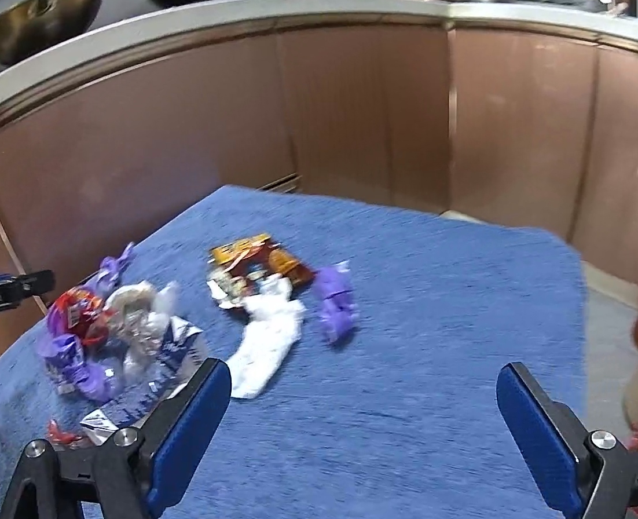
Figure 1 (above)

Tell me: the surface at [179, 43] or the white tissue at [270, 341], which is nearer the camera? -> white tissue at [270, 341]
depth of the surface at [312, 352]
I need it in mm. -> 296
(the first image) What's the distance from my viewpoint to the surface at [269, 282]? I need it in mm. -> 330
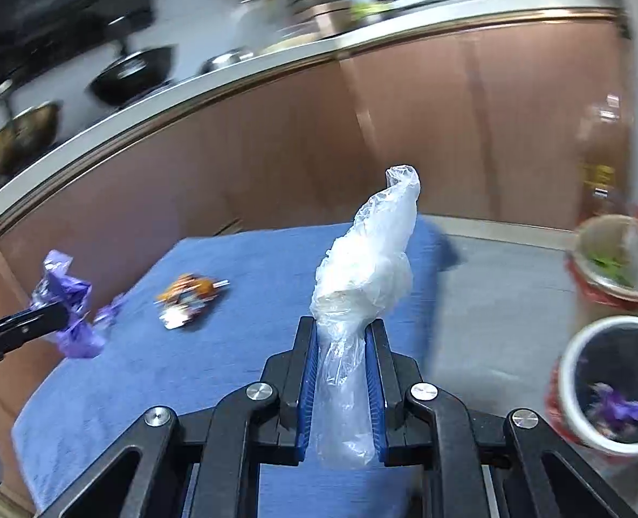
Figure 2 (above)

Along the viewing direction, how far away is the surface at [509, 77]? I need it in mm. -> 696
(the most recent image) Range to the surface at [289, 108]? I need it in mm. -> 910
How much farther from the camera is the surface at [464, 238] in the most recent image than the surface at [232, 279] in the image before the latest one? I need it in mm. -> 801
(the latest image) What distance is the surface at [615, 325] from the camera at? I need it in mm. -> 382
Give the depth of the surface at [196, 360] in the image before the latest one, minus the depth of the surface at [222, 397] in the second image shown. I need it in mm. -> -53
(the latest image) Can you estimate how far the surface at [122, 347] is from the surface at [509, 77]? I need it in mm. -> 1080
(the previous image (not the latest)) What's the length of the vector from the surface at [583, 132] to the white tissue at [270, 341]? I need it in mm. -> 923
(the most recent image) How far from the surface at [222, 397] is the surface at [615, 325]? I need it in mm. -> 597
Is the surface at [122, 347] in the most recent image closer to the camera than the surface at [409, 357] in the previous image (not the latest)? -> No
